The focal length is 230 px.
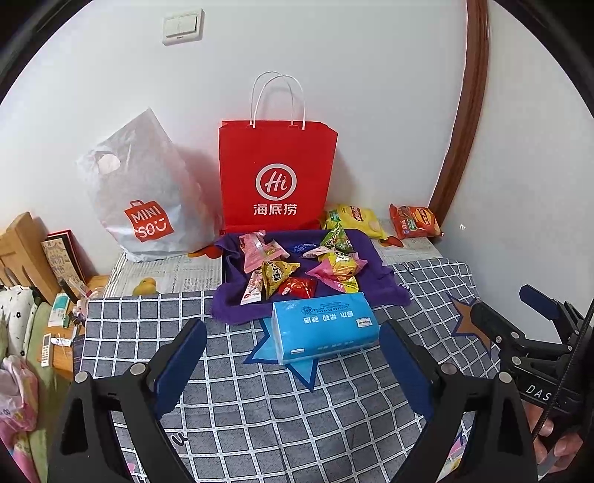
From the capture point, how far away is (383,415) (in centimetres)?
25.6

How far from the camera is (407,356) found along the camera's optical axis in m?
0.079

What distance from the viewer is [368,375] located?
1.036 feet

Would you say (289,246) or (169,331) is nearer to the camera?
(169,331)

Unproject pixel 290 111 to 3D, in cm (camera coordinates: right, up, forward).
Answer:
(-0.4, 33.4, 44.7)

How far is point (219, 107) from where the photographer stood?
40.3cm

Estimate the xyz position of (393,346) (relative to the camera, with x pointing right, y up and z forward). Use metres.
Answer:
(0.047, -0.041, 0.092)

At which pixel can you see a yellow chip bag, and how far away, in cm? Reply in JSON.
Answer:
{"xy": [355, 219], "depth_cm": 58.6}

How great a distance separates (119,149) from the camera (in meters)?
0.253

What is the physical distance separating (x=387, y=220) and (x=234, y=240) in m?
0.486

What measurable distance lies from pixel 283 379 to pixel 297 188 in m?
0.365

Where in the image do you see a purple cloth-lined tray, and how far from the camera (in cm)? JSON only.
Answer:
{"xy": [375, 275], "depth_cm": 46.1}

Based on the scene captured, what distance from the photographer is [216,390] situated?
0.278m

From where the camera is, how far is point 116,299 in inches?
13.36

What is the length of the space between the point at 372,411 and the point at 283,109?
602 millimetres

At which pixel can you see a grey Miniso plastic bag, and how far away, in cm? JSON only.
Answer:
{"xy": [145, 197], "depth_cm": 34.8}

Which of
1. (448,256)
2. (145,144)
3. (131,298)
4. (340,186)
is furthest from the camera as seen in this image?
(448,256)

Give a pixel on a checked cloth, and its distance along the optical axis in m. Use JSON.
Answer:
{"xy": [260, 390], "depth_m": 0.286}

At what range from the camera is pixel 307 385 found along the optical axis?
11.78 inches

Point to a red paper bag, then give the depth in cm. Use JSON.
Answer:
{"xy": [277, 175], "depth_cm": 43.9}

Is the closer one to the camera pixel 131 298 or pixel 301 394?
pixel 301 394

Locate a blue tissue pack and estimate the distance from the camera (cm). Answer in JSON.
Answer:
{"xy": [323, 325], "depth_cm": 31.8}

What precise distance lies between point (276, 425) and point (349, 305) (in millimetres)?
213
